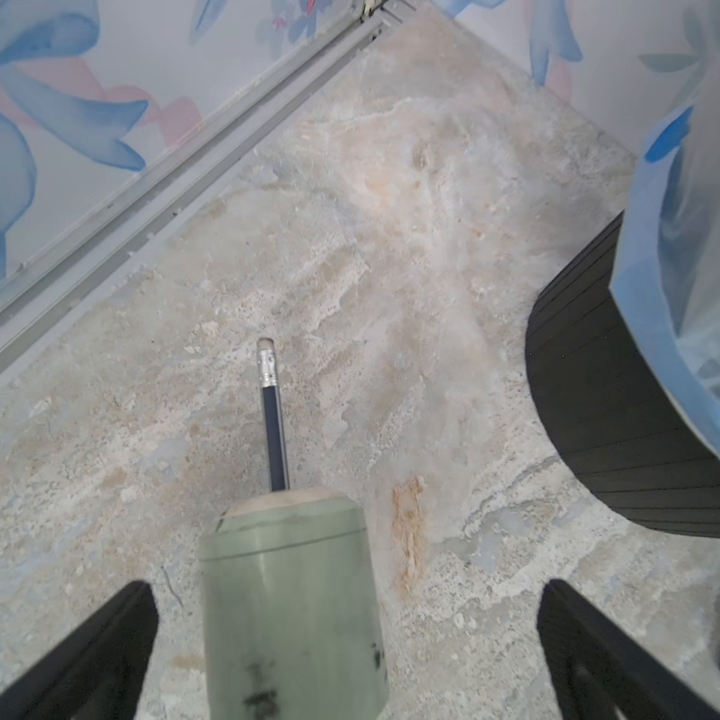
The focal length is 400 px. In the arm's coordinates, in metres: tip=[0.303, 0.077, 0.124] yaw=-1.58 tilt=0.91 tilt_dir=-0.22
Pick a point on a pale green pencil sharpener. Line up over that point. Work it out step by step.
Pale green pencil sharpener: at (288, 597)
Where the gripper would land: (329, 587)
Offset right in the picture ≈ -0.012 m
Offset up in the picture ≈ -0.002 m
Picture right, in the arm's axes = (cos(yaw), sin(yaw)) = (cos(-1.58), sin(-1.58)) = (-0.009, -1.000)
Picture up, in the arm's axes = (-sin(yaw), cos(yaw)) = (1.000, -0.009)
Move = offset right × picture right + offset up × picture up = -0.012 × (-0.009, -1.000) + (-0.002) × (1.000, -0.009) = (-0.002, 0.012) m
Goal = tip + move = (0.303, 0.077) + (-0.002, 0.012) = (0.301, 0.089) m
Length of the move = √((-0.002)² + 0.012²) = 0.012 m
Lined up to begin with (within 0.02 m)? 0.012 < 0.02, so yes
